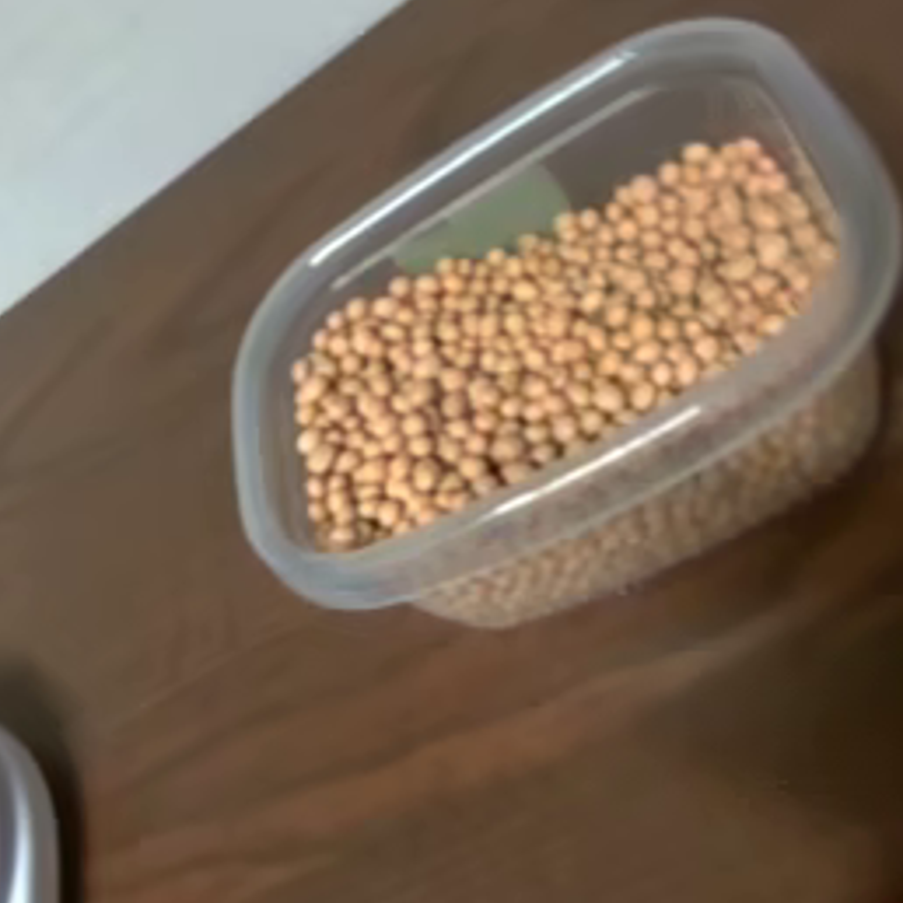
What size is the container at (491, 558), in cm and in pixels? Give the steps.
Real size: about 15.8 cm
Edge pixels: (254, 539), (883, 172)
Size in the image = sqrt((883 - 254)^2 + (539 - 172)^2) = 728 px
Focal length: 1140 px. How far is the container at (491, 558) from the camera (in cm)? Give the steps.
Depth = focal length * real size / size in the image = 1140 * 15.8 / 728 = 24.7 cm
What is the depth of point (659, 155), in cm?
28.9
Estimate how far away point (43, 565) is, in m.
0.467
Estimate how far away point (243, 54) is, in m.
0.498
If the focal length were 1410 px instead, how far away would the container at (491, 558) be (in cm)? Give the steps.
Depth = focal length * real size / size in the image = 1410 * 15.8 / 728 = 30.6 cm
